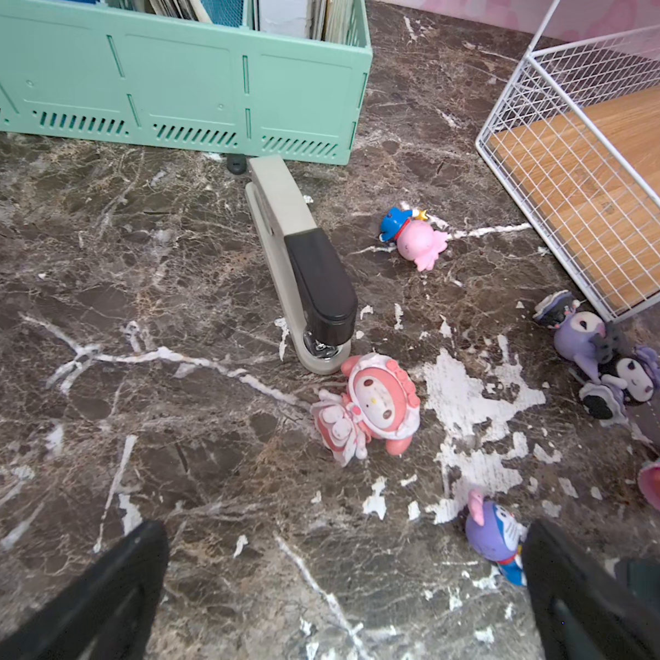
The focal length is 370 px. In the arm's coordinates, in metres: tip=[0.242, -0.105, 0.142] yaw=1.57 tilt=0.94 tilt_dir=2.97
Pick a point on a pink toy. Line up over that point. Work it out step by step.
Pink toy: pixel (375, 408)
Spot straight below the gripper: (291, 529)
Gap right in the picture ≈ 0.040 m
Gap up in the picture ≈ 0.057 m
Picture right, in the arm's axes = (cos(yaw), sin(yaw)) = (cos(1.57), sin(1.57)) = (0.001, 1.000)
Picture up, in the arm's axes = (-sin(yaw), cos(yaw)) = (-1.000, 0.001)
Move = gap right × picture right + gap up × picture up = 0.040 × (0.001, 1.000) + 0.057 × (-1.000, 0.001) = (-0.057, 0.040) m
Goal = tip + move = (0.242, -0.105) + (-0.057, 0.040) = (0.185, -0.065) m
Distance to move = √((-0.057)² + 0.040²) = 0.070 m
Already lined up (within 0.02 m)? 0.070 ≥ 0.02, so no
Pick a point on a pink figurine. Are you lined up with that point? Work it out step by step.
Pink figurine: pixel (405, 227)
Spot straight below the gripper: (291, 529)
Gap right in the picture ≈ 0.071 m
Gap up in the picture ≈ 0.190 m
Picture right, in the arm's axes = (cos(yaw), sin(yaw)) = (cos(1.57), sin(1.57)) = (0.001, 1.000)
Picture up, in the arm's axes = (-sin(yaw), cos(yaw)) = (-1.000, 0.001)
Move = gap right × picture right + gap up × picture up = 0.071 × (0.001, 1.000) + 0.190 × (-1.000, 0.001) = (-0.190, 0.071) m
Goal = tip + move = (0.242, -0.105) + (-0.190, 0.071) = (0.052, -0.034) m
Distance to move = √((-0.190)² + 0.071²) = 0.203 m
Lined up (within 0.02 m)? 0.203 ≥ 0.02, so no
